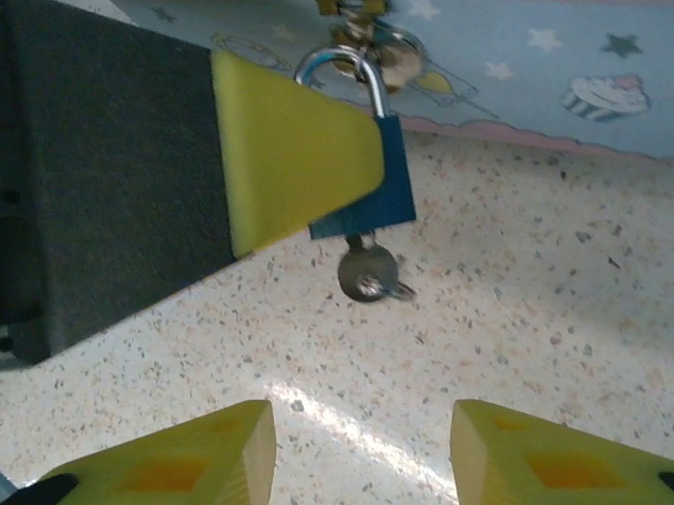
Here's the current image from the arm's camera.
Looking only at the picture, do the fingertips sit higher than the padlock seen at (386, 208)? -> No
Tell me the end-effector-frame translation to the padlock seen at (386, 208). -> 6 mm right, 32 mm up, 31 mm forward
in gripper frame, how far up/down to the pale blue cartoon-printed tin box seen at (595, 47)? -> 65 mm up
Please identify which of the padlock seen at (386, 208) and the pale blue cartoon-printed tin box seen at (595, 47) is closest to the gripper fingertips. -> The padlock
